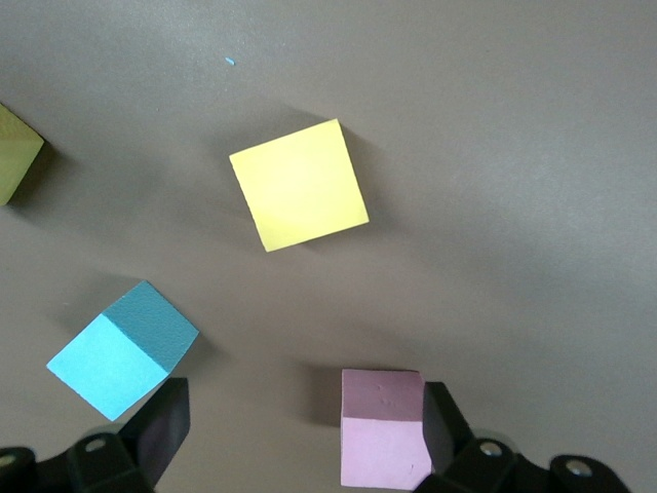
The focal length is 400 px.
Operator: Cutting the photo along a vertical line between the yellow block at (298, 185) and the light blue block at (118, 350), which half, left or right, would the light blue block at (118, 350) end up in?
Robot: Left.
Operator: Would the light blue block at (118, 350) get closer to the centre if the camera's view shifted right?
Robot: No.
